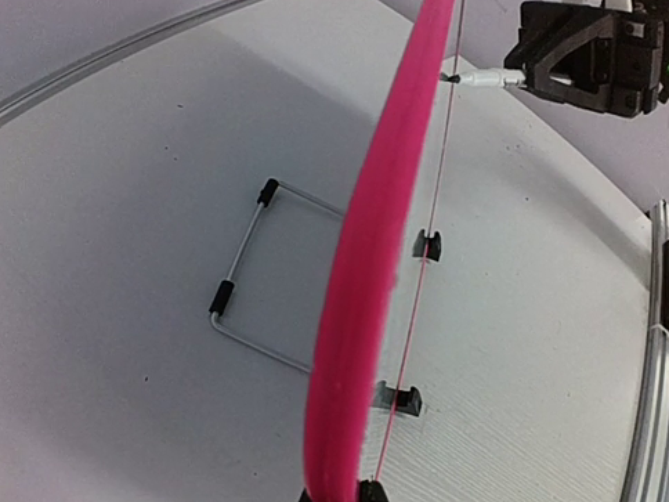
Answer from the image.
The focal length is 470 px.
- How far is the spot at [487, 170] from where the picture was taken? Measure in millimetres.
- The spot at [487, 170] sits about 567 mm away.
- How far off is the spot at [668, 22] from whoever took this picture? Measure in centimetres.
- That's 27.5 cm.
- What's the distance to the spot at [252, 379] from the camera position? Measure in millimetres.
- Maybe 331 mm.
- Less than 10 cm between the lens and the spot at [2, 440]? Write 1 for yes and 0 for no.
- 0
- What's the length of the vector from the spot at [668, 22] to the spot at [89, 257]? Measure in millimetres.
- Somewhere around 494 mm.
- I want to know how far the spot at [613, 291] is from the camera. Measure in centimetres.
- Looks like 54.1 cm.
